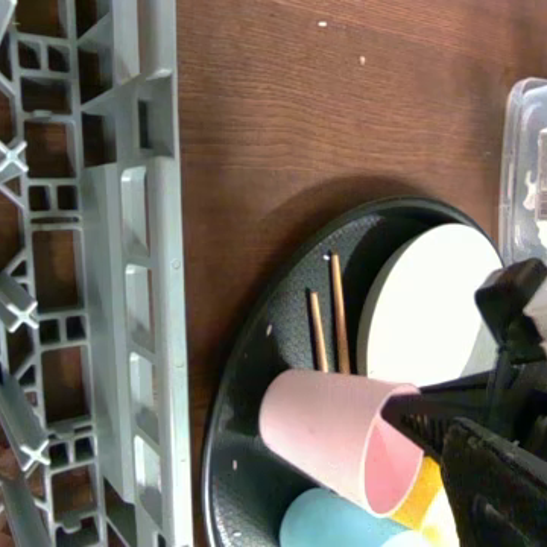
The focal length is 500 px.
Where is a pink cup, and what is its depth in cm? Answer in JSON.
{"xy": [325, 432], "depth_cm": 28.9}
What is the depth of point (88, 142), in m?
0.260
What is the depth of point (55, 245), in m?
0.263
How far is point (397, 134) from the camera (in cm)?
39.4
